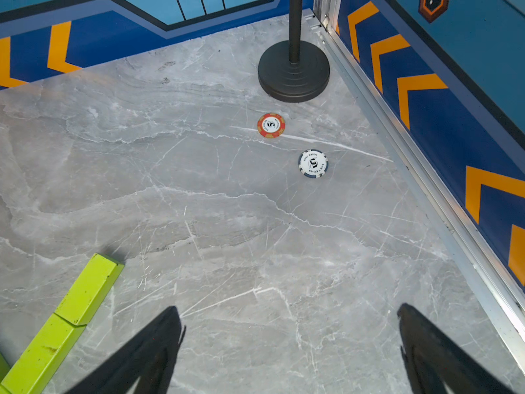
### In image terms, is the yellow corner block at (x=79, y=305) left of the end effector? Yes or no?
yes

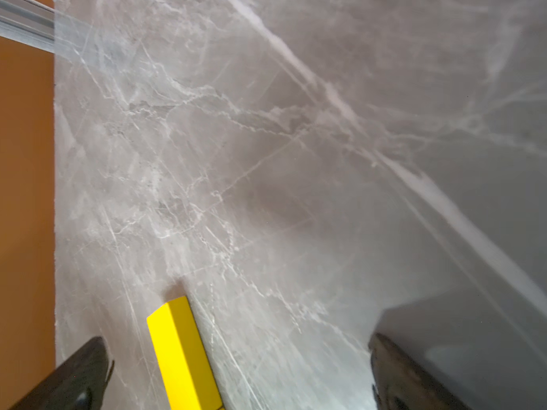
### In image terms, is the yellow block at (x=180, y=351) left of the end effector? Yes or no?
yes

